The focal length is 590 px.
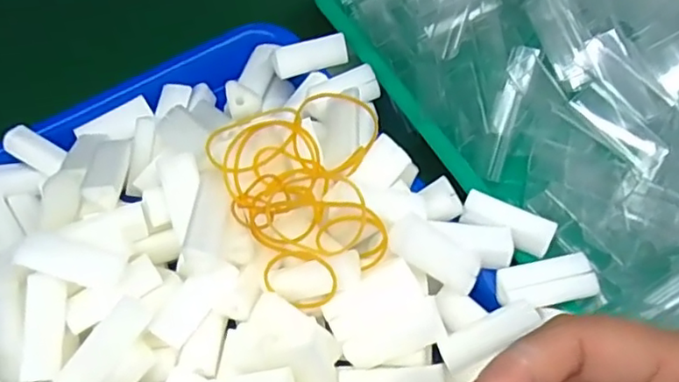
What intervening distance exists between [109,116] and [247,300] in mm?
157

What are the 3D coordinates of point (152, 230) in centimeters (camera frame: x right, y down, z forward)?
(-9.5, 2.0, 30.1)

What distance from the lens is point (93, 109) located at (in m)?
0.358

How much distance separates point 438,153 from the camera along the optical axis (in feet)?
1.101

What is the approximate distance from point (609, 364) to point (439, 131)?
0.629ft

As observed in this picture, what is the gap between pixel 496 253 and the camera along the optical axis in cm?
28.9

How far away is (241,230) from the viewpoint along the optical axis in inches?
10.94

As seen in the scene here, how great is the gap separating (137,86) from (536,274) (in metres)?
0.254

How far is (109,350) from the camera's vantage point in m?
0.253

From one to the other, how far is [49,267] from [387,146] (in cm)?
16.6

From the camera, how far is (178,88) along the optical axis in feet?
1.189

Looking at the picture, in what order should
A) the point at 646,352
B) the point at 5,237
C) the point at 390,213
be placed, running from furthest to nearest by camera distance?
the point at 5,237
the point at 390,213
the point at 646,352

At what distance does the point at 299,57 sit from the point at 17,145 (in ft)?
0.548

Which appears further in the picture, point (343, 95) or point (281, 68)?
point (281, 68)

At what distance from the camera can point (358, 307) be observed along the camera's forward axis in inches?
10.76

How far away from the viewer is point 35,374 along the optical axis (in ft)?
0.829

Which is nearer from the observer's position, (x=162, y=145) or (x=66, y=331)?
(x=66, y=331)

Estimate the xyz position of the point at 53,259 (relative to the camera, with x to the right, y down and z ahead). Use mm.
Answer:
(-129, 31, 266)

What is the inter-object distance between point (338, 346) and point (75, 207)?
5.84 inches

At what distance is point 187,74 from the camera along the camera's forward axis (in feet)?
1.193

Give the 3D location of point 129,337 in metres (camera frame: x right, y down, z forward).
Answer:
(-0.092, 0.064, 0.259)

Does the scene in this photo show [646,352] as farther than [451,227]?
No

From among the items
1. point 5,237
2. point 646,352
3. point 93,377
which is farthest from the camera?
point 5,237
